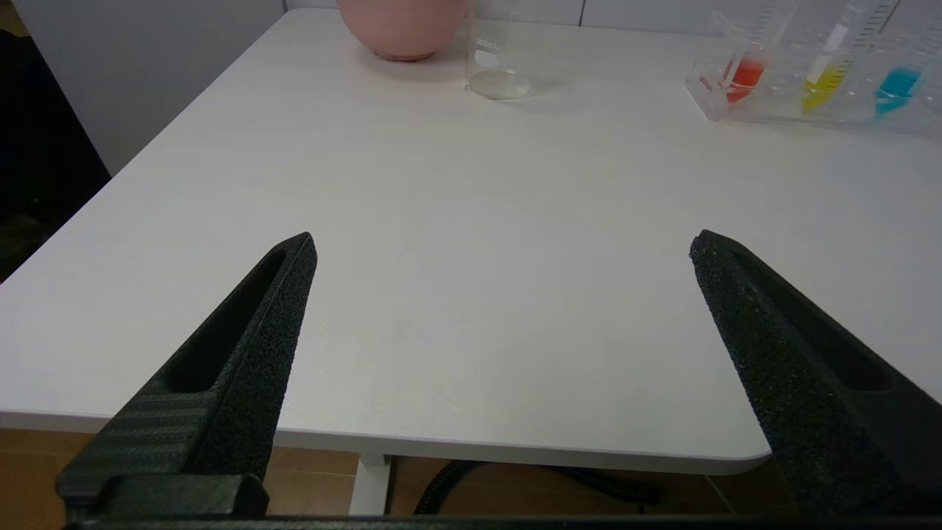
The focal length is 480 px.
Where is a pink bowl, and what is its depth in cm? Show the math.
Position in the image: (403, 28)
Opposite edges: (349, 30), (457, 30)
Size in pixels = 457 − 349 = 108 px
Real size ≈ 11.3 cm
Depth = focal length × real size ÷ size in pixels = 480 × 11.3 ÷ 108 = 50.2 cm
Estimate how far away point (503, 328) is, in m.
0.262
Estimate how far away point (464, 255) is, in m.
0.304
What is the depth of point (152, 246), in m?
0.296
